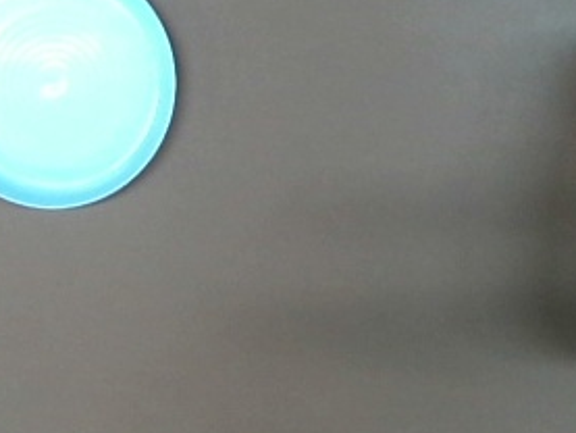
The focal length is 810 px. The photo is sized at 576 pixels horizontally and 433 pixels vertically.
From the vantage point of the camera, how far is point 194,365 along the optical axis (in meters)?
0.64

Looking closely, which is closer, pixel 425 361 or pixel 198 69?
pixel 198 69

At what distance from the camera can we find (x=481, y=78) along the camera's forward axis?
63.5cm

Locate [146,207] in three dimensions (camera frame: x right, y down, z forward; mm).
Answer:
(-109, -7, 614)

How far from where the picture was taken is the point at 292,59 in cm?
61.4

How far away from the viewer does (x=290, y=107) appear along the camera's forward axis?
61.9 cm

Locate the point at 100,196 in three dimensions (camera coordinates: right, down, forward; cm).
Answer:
(-14.1, -1.5, 59.5)

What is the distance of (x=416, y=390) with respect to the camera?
661 millimetres

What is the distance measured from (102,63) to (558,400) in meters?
0.44

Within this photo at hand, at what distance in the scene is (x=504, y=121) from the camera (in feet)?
2.11

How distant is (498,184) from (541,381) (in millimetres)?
162

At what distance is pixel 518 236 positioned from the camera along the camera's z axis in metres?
0.66

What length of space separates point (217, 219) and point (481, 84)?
22.1 centimetres

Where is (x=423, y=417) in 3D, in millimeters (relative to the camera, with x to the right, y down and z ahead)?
(105, 160, 665)

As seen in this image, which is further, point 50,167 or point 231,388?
point 231,388

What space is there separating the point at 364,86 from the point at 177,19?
0.488ft

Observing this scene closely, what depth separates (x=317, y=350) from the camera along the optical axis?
647 mm

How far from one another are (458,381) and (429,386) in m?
0.02

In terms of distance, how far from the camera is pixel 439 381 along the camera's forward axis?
2.175 ft

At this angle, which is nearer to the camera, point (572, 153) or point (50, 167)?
point (50, 167)

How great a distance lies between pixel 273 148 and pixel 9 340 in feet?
0.84
